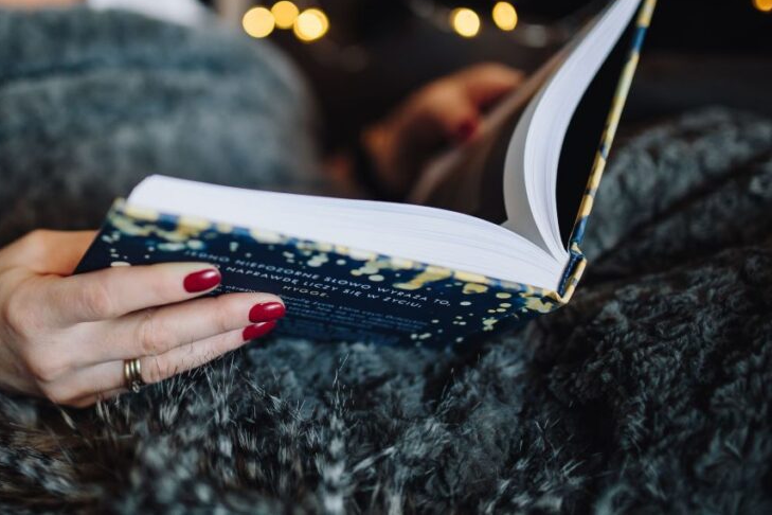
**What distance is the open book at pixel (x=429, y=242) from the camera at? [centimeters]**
I'd say 32.3 cm.

